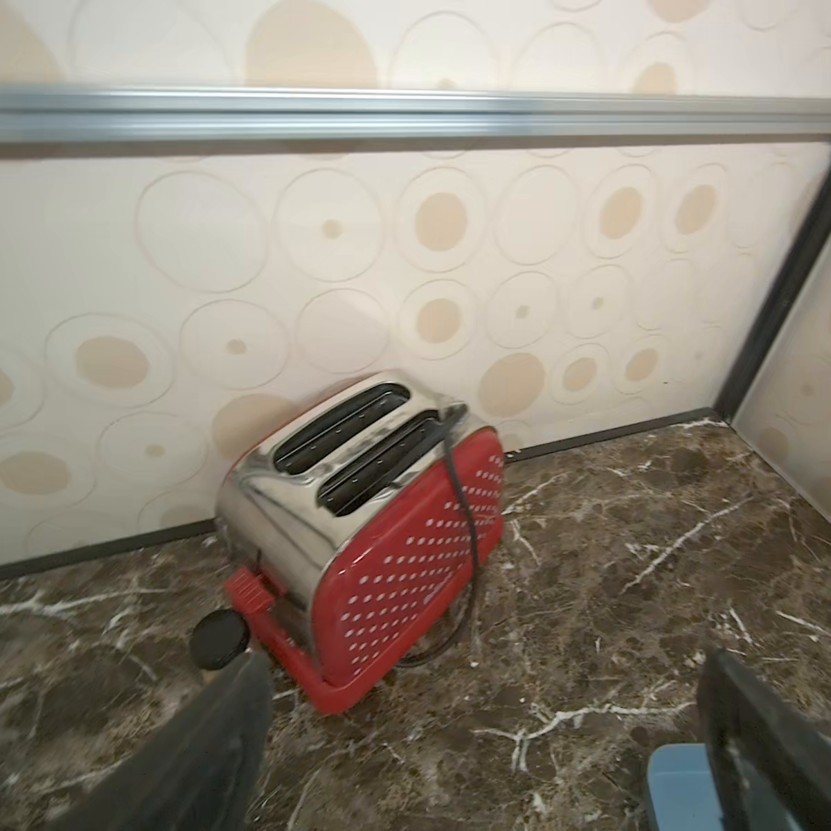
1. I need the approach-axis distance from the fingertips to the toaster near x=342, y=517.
23.2 centimetres
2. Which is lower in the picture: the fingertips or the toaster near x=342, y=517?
the fingertips
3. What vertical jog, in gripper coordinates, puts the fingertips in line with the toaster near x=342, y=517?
14.6 centimetres down
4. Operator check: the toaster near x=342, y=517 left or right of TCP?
left
